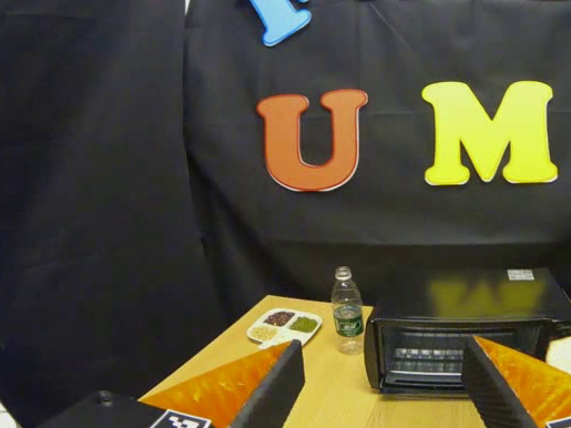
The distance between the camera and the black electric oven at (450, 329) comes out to 43.2cm.
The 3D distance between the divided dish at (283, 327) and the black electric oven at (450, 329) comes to 42.8cm.
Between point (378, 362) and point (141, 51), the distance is 100.6cm.
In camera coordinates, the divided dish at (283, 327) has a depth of 77.4cm.
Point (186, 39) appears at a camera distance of 95.0cm.
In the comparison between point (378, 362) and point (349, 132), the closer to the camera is point (378, 362).
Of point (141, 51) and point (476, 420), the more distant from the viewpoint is point (141, 51).
